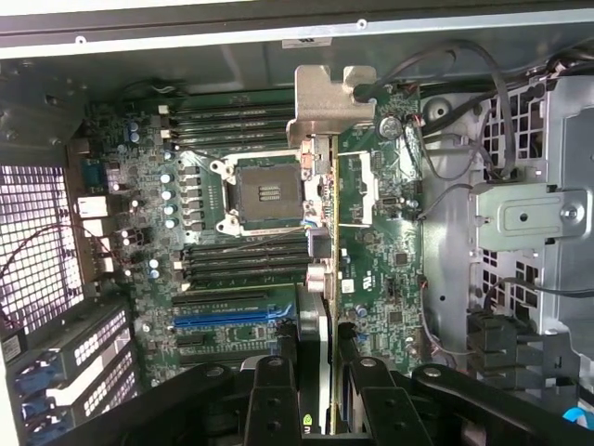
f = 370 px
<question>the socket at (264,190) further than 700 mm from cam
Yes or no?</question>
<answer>No</answer>
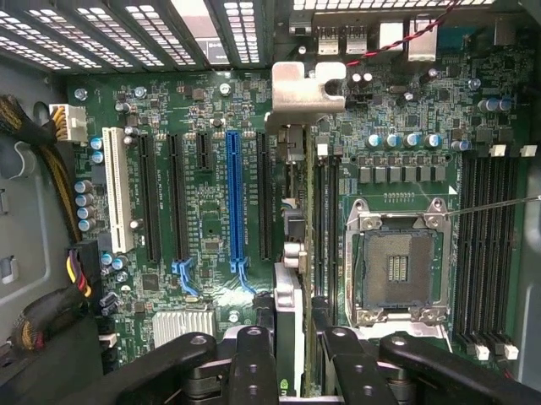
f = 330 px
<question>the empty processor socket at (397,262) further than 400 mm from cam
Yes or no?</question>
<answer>No</answer>
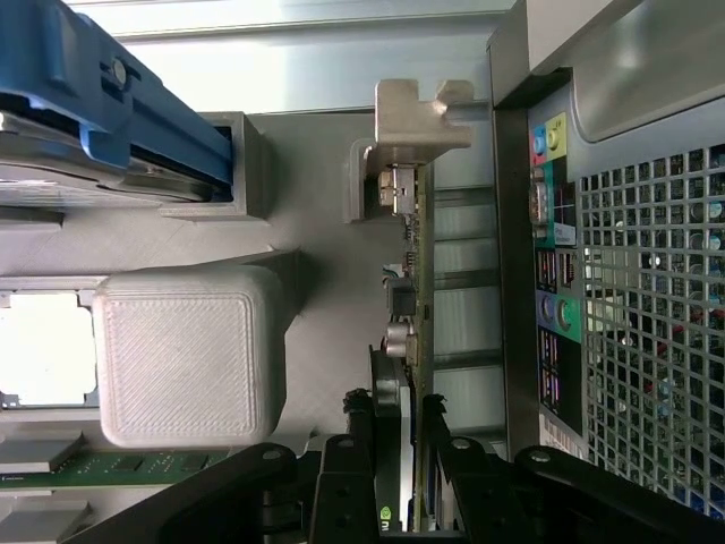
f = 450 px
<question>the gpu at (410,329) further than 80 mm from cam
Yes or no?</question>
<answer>Yes</answer>
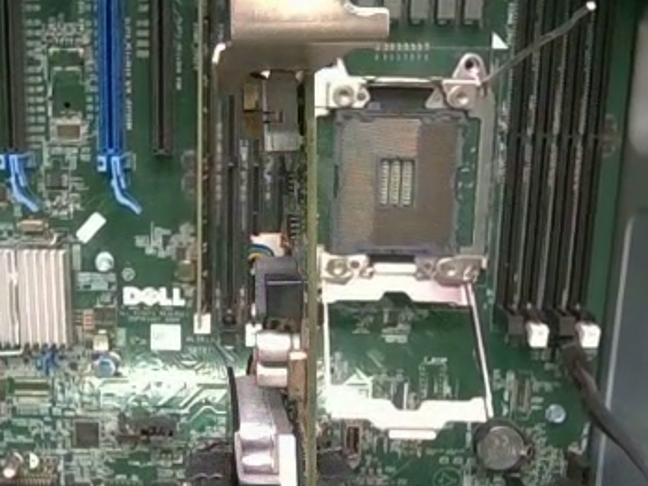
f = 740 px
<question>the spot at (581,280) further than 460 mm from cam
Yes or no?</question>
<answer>No</answer>
